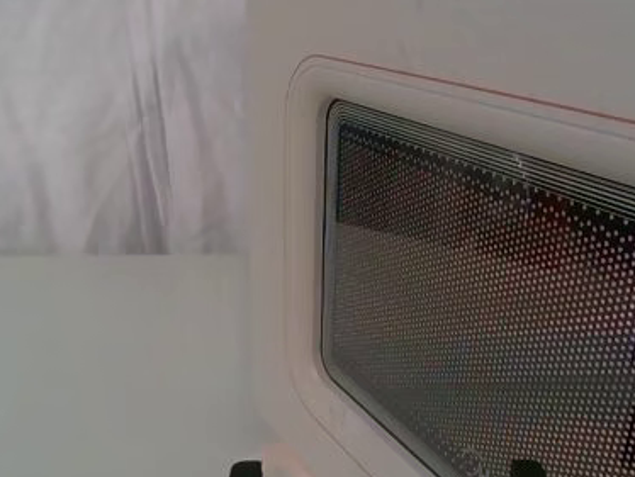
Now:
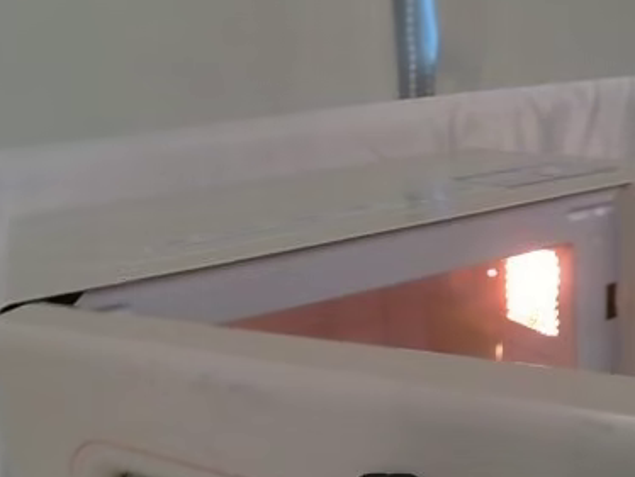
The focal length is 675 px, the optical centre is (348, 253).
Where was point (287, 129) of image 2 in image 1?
out of view
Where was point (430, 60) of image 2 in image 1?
out of view
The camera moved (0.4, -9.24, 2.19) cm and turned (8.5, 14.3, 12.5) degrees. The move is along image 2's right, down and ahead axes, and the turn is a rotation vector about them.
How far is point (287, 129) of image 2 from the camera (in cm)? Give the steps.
Match in image 1: out of view, so can't triangulate
Depth by eye ≈ 65.5 cm
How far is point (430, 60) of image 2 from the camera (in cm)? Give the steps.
Match in image 1: out of view, so can't triangulate
Depth by eye ≈ 96.0 cm
